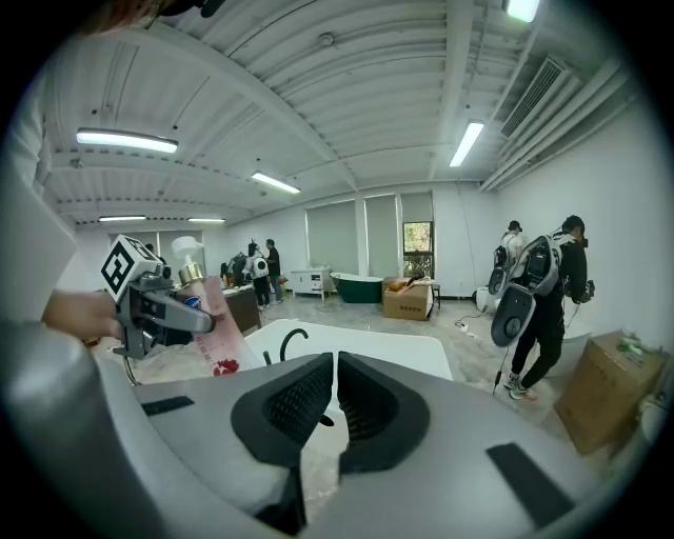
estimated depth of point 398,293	273.4 cm.
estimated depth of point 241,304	210.1 cm.
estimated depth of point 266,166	258.6 cm.
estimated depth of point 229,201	379.6 cm.
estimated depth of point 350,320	288.1 cm.
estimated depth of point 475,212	304.1 cm.
